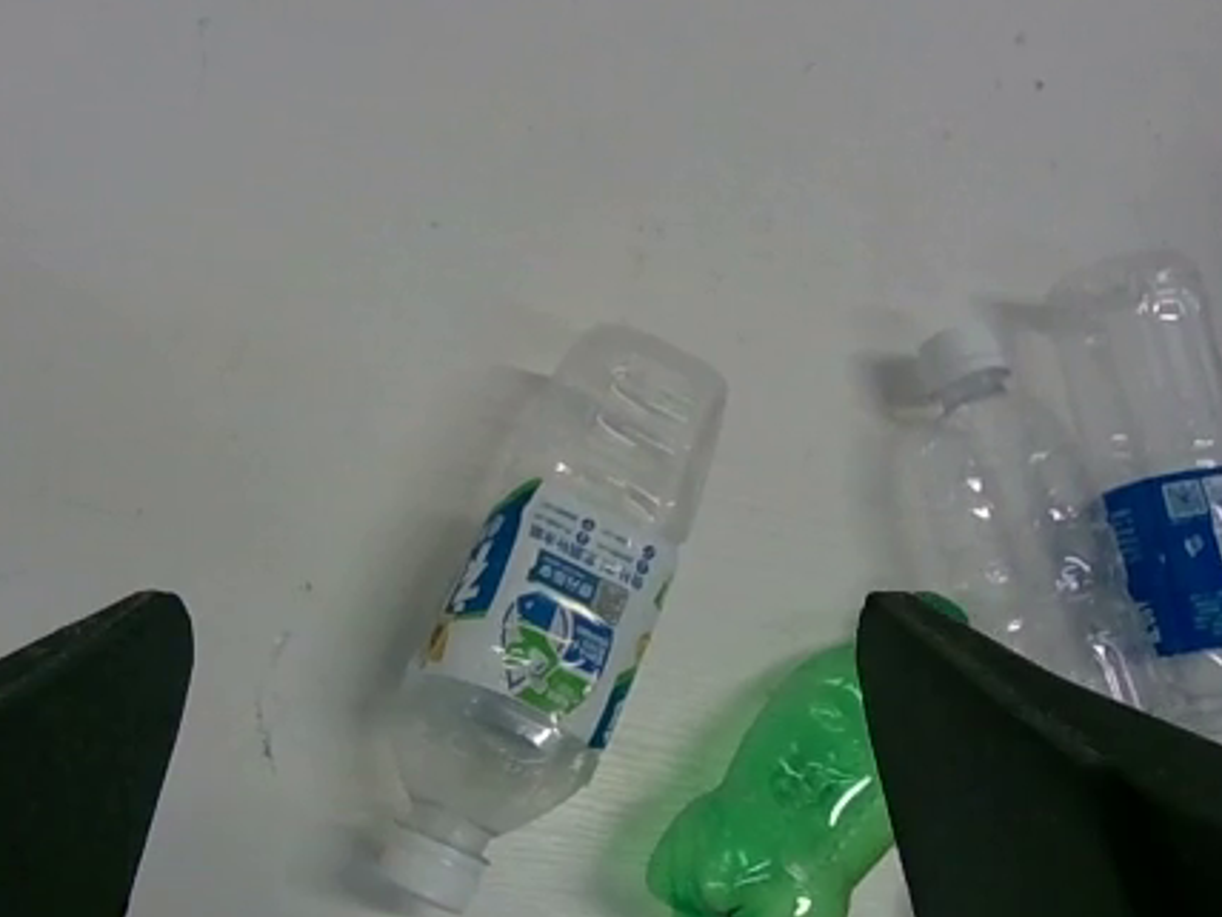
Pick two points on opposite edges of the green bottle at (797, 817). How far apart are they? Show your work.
Real size ≈ 5.4 cm
Opposite edges: (731, 767), (867, 870)
Size in pixels = √((867 − 731)² + (870 − 767)²) = 171 px
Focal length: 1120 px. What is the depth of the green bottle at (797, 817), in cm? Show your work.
Distance from the camera = focal length × real size / size in pixels = 1120 × 5.4 / 171 = 35.4 cm
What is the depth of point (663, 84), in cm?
47.8
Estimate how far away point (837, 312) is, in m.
0.468
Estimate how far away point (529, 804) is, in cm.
33.4
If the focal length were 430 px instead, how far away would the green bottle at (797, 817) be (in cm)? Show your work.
Distance from the camera = focal length × real size / size in pixels = 430 × 5.4 / 171 = 13.6 cm
